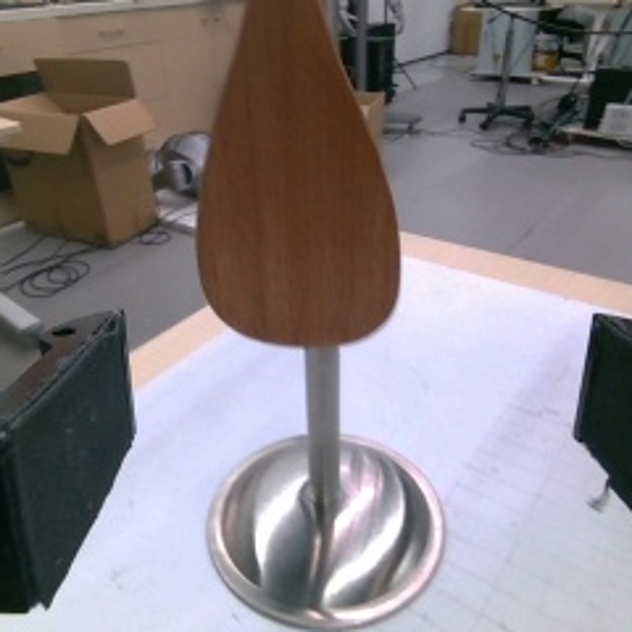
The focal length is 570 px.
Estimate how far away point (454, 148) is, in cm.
342.7
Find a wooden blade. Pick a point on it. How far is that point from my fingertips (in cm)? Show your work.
Where the fingertips would meet: at (349, 348), depth ≈ 11.2 cm
Wooden blade: at (296, 219), depth ≈ 19.1 cm
Ahead = object depth − fingertip depth = 19.1 − 11.2 = 7.9 cm
Right of the fingertips ≈ -1.0 cm
Down from the fingertips ≈ -3.8 cm
Total distance = √(ahead² + right² + down²) = √(7.9² + (-1.0)² + (-3.8)²) = 8.8 cm
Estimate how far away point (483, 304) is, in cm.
58.0
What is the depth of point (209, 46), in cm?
313.3
